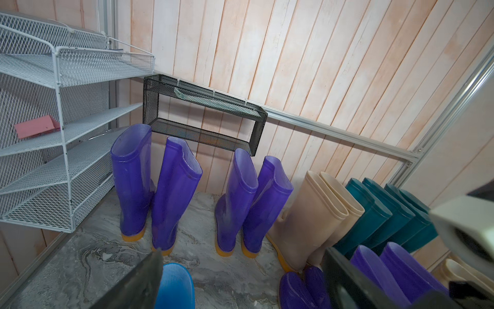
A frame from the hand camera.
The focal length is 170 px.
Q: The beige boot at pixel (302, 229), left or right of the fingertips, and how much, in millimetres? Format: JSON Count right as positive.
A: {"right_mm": 162}
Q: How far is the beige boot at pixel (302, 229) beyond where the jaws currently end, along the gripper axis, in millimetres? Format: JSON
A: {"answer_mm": 272}
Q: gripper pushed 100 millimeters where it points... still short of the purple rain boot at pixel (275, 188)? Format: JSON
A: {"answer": true}
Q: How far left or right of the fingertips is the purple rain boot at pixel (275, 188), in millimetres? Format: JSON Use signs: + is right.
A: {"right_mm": 77}
